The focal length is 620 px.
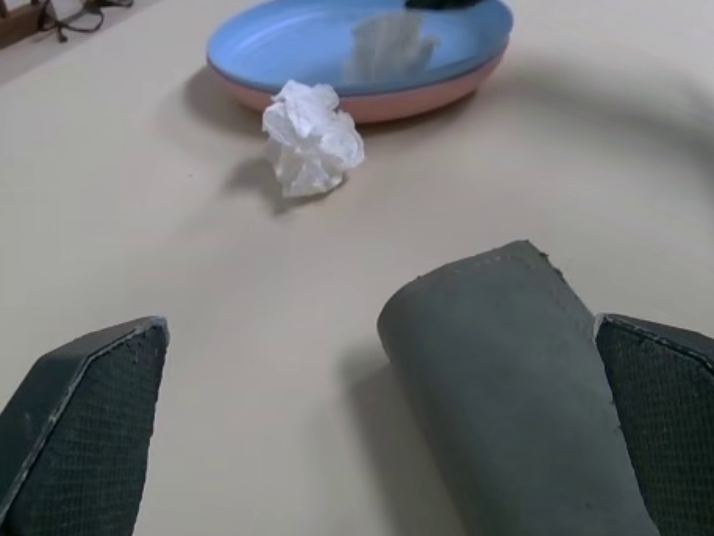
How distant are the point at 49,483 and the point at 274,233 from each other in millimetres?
214

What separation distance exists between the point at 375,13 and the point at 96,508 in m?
0.46

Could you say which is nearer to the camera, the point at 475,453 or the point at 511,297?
the point at 475,453

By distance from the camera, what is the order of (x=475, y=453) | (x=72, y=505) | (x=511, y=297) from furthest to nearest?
(x=511, y=297)
(x=475, y=453)
(x=72, y=505)

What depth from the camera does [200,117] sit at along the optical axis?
37.3 cm

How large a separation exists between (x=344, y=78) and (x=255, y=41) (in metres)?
0.10

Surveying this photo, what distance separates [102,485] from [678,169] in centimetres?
29.7

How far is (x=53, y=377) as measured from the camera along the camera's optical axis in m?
0.07

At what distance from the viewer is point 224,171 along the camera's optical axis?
319mm

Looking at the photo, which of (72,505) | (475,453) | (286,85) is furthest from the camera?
(286,85)

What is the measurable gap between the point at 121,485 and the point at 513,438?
0.310 feet

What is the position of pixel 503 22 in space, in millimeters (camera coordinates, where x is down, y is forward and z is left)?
(-151, 387, -90)

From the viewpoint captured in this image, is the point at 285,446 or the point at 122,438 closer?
the point at 122,438

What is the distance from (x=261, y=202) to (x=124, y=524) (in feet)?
0.74

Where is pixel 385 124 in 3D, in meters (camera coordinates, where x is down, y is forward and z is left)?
(-0.081, 0.353, -0.015)

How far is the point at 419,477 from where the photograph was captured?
170 millimetres

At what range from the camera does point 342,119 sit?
0.31m

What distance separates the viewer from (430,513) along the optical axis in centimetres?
16.1

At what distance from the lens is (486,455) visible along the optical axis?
144 millimetres

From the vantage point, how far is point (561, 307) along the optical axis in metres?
0.17

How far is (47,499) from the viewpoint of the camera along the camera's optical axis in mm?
60

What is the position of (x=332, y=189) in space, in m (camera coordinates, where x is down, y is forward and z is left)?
(-0.038, 0.298, 0.013)

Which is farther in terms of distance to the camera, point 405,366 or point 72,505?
point 405,366
